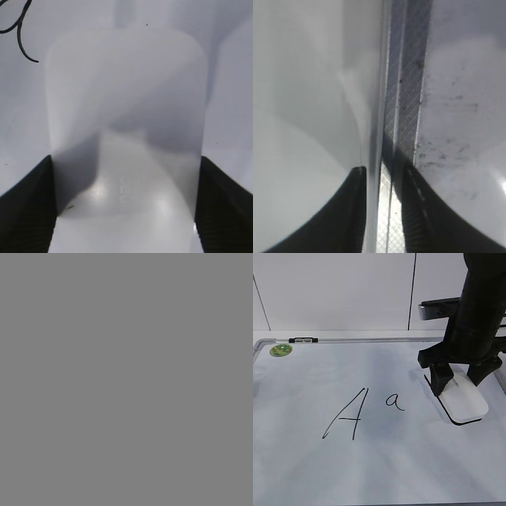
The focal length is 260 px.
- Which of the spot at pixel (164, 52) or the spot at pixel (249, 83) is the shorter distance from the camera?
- the spot at pixel (164, 52)
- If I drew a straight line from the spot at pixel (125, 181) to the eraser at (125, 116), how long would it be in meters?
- about 0.029 meters
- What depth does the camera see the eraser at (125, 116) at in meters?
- about 0.103 meters
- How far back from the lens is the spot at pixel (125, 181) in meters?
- about 0.112 meters
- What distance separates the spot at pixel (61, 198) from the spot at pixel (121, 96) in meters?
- about 0.051 meters
